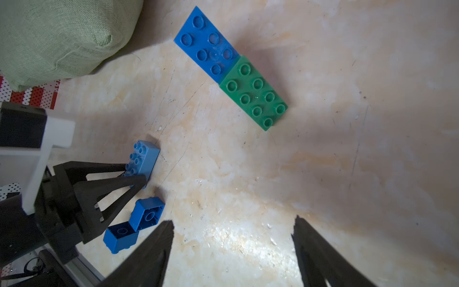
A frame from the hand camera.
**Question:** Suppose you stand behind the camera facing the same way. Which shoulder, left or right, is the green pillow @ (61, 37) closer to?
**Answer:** left

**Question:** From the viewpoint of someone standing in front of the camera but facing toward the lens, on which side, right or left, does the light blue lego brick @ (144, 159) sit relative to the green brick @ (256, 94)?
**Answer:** right

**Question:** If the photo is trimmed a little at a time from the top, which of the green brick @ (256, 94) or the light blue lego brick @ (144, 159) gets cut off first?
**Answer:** the green brick

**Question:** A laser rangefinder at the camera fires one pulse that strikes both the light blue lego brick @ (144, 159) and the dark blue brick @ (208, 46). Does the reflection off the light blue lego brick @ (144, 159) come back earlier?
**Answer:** no

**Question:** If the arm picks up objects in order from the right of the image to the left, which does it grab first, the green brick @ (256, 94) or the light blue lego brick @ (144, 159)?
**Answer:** the green brick

